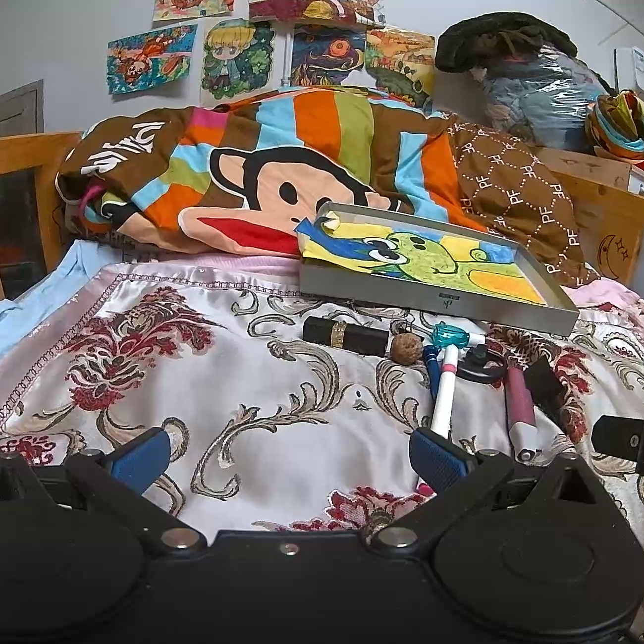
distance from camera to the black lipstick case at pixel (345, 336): 34.2 cm
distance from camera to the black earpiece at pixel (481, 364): 31.2 cm
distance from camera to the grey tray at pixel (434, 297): 38.7 cm
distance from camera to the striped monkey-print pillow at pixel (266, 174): 59.0 cm
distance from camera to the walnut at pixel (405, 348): 31.2 cm
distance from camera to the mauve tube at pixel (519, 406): 25.1 cm
